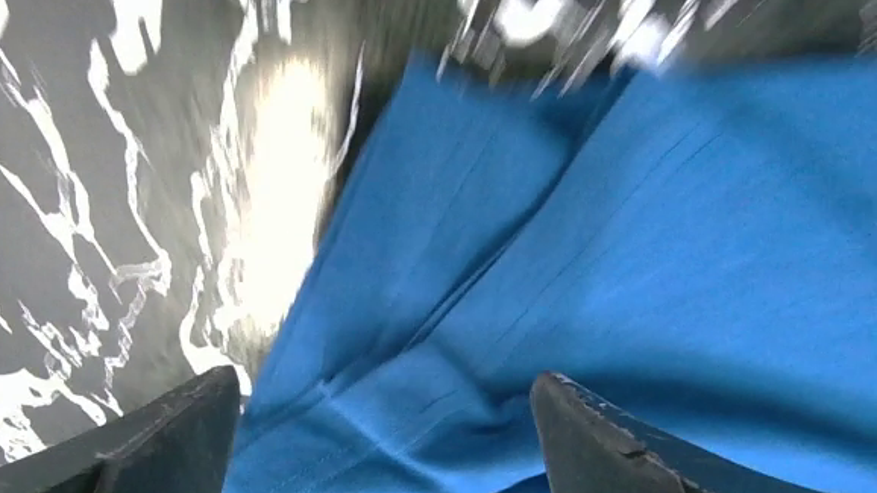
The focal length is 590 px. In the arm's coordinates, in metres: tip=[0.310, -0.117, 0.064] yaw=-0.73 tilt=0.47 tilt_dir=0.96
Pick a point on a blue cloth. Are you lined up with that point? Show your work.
Blue cloth: pixel (656, 241)
Where the gripper would land: (397, 309)
Error right in the picture ≈ 0.079 m
Error up in the picture ≈ 0.028 m
Picture right, in the arm's axes = (cos(yaw), sin(yaw)) = (cos(-0.73), sin(-0.73)) = (0.745, -0.667)
Picture up, in the arm's axes = (-sin(yaw), cos(yaw)) = (0.667, 0.745)
Move = error right × picture right + error up × picture up = 0.079 × (0.745, -0.667) + 0.028 × (0.667, 0.745) = (0.078, -0.032) m
New position = tip + move = (0.310, -0.117) + (0.078, -0.032) = (0.388, -0.149) m
Length of the move = √(0.078² + (-0.032)²) = 0.084 m
Lined up (within 0.02 m)? 0.084 ≥ 0.02, so no
